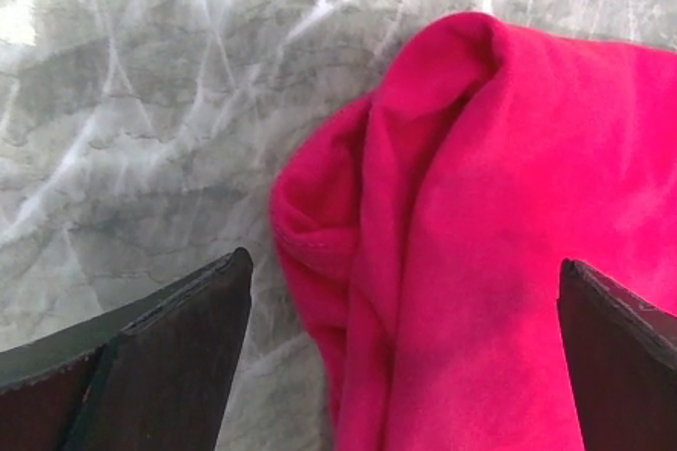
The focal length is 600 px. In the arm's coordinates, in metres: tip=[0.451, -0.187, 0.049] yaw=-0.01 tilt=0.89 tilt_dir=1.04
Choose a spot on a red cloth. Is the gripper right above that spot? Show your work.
Red cloth: at (511, 150)
Where the gripper would land: (387, 262)
Error right in the picture ≈ 0.035 m
Error up in the picture ≈ 0.029 m
Picture right, in the arm's axes = (cos(yaw), sin(yaw)) = (cos(-0.01), sin(-0.01)) = (1.000, -0.010)
Picture up, in the arm's axes = (-sin(yaw), cos(yaw)) = (0.010, 1.000)
Move = error right · picture right + error up · picture up = 0.035 · (1.000, -0.010) + 0.029 · (0.010, 1.000) = (0.035, 0.029) m
Target = tip + move = (0.451, -0.187) + (0.035, 0.029) = (0.486, -0.158) m
Length of the move = √(0.035² + 0.029²) = 0.045 m
Lined up (within 0.02 m)? 0.045 ≥ 0.02, so no
